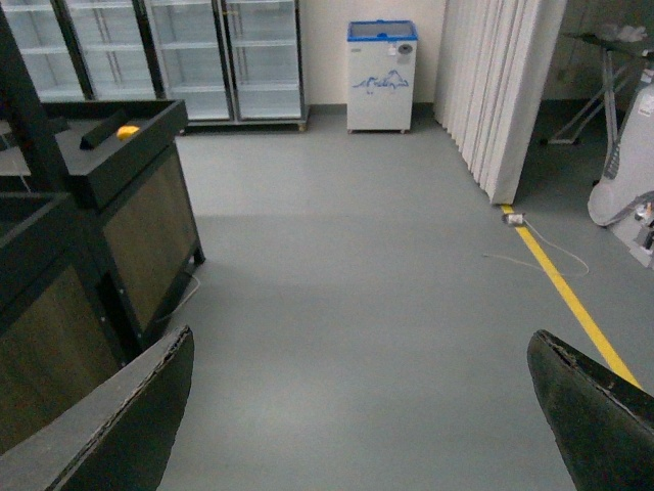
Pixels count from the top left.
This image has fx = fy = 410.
What depth would a depth sensor at the camera report for pixel [129, 414], in mm?
72 mm.
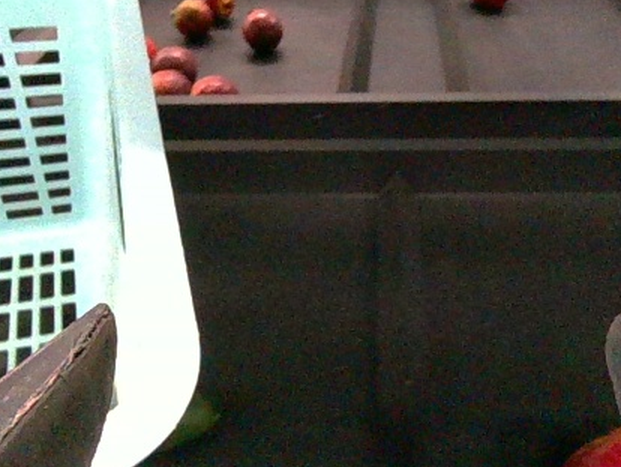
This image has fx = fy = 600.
What depth would a depth sensor at the camera report for pixel [195, 41], in mm?
1009 mm.
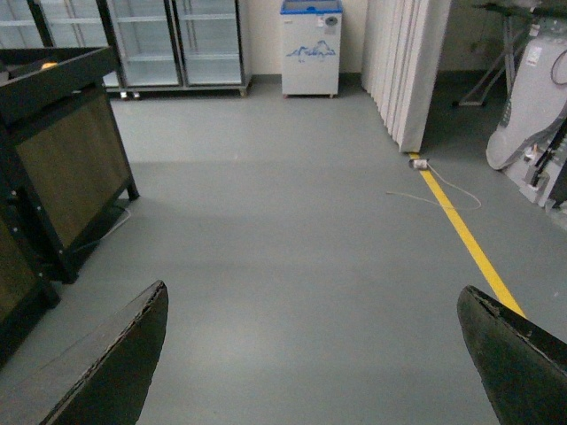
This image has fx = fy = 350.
What depth would a depth sensor at the camera report for pixel [538, 398], in mm?
73 mm.
